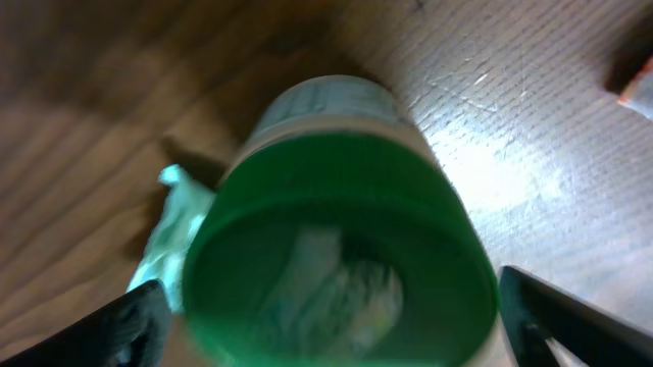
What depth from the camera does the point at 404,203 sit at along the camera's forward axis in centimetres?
5.4

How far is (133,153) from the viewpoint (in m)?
0.15

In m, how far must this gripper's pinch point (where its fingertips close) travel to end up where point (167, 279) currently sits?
0.09

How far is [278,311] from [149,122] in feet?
0.36

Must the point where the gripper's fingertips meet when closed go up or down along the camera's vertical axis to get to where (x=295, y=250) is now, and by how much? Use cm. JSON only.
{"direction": "up", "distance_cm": 2.3}

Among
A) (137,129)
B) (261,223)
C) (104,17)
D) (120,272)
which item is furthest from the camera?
(120,272)

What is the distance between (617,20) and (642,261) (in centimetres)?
12.0

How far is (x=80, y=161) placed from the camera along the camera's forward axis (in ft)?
0.49

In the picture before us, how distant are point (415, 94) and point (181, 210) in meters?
0.11

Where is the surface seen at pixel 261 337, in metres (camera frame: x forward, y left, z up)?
(0.069, 0.013, -0.033)

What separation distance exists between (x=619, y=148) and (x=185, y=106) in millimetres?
178

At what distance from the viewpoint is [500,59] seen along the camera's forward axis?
0.12 metres

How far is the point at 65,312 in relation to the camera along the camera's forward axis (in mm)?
203

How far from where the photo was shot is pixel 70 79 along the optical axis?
0.432ft

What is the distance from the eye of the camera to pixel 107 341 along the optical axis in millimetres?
71

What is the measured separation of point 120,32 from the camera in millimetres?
122

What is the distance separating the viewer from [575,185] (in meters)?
0.14

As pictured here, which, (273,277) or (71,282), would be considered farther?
(71,282)

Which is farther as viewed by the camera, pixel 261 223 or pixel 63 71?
pixel 63 71

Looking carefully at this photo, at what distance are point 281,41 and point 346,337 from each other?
101 millimetres

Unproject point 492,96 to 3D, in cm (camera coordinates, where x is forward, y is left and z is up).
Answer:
(12.6, -6.5, 3.3)

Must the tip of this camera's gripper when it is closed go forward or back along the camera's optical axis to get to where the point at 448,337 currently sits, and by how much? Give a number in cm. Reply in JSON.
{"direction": "back", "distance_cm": 2.6}

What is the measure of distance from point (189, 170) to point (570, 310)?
0.14 metres

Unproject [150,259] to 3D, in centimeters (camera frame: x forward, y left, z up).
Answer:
(14.9, 7.8, -3.5)

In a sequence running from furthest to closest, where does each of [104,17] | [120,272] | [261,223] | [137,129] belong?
1. [120,272]
2. [137,129]
3. [104,17]
4. [261,223]

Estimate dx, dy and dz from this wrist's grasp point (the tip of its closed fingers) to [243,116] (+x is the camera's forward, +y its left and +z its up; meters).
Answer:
(0.041, 0.033, 0.062)

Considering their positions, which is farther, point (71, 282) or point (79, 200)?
point (71, 282)
